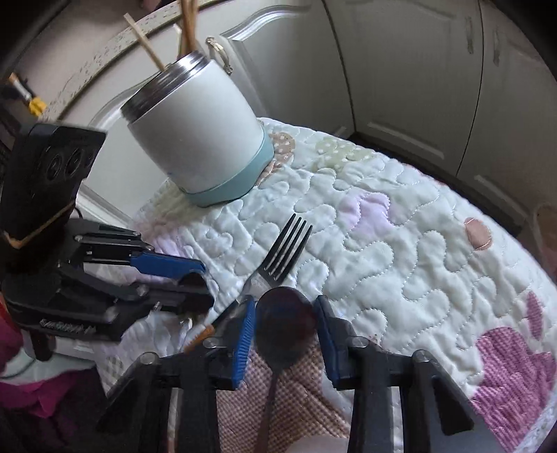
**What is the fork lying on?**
The fork is lying on a quilted, patterned cloth.

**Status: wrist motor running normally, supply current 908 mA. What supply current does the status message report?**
908 mA

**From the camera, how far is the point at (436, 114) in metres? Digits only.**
0.428

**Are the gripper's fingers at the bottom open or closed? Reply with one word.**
Open

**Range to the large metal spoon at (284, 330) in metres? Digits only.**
0.118

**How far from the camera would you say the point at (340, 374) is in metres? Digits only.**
0.064

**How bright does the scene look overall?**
Rather dim and muted

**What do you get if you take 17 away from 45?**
Taking 17 away from 45 leaves 28.

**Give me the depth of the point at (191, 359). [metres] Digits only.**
0.066

